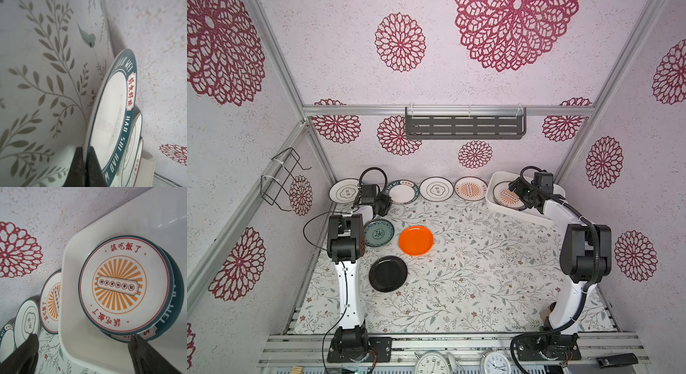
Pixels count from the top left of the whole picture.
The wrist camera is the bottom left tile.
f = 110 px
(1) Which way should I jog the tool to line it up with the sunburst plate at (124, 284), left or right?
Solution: Right.
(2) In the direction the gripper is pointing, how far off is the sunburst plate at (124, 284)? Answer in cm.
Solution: Approximately 12cm.
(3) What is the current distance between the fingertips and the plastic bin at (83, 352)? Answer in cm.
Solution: Approximately 13cm.
